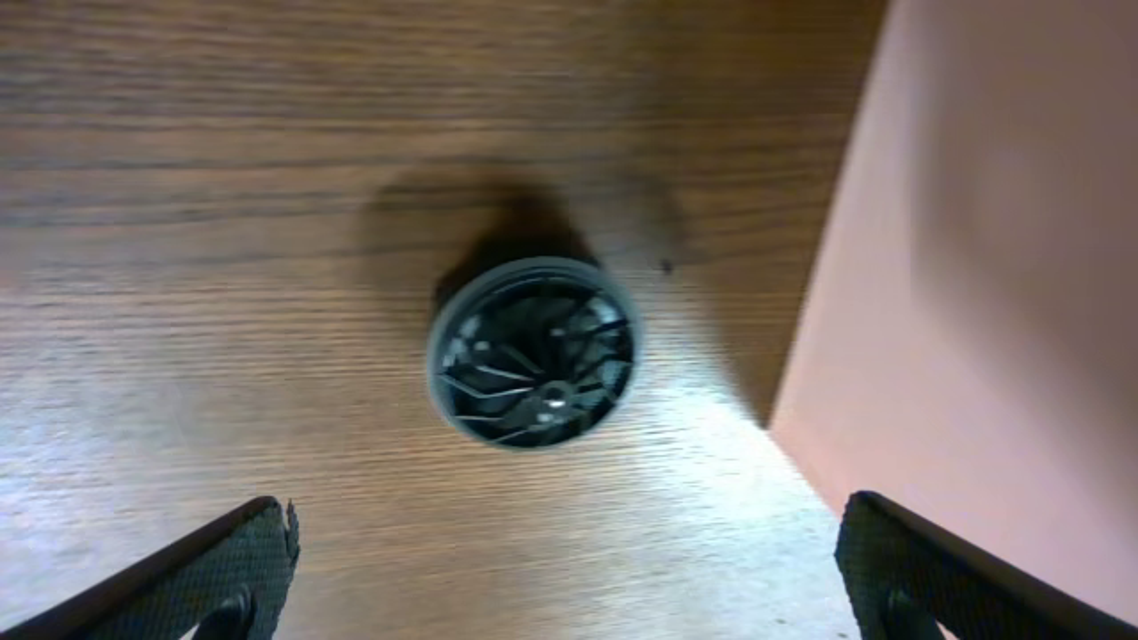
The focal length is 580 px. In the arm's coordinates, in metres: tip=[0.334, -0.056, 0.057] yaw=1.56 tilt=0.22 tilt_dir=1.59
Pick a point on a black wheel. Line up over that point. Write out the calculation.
Black wheel: pixel (536, 335)
Going straight down, the gripper lands at: (526, 374)
Gap right in the picture ≈ 0.003 m
Gap up in the picture ≈ 0.010 m
Picture right, in the arm's axes = (cos(yaw), sin(yaw)) = (cos(1.56), sin(1.56)) = (0.011, 1.000)
Picture up, in the arm's axes = (-sin(yaw), cos(yaw)) = (-1.000, 0.011)
Move = gap right × picture right + gap up × picture up = 0.003 × (0.011, 1.000) + 0.010 × (-1.000, 0.011) = (-0.010, 0.003) m
Goal = tip + move = (0.334, -0.056) + (-0.010, 0.003) = (0.324, -0.053) m
Length of the move = √((-0.010)² + 0.003²) = 0.010 m
Lined up to begin with (within 0.02 m)? 0.010 < 0.02, so yes
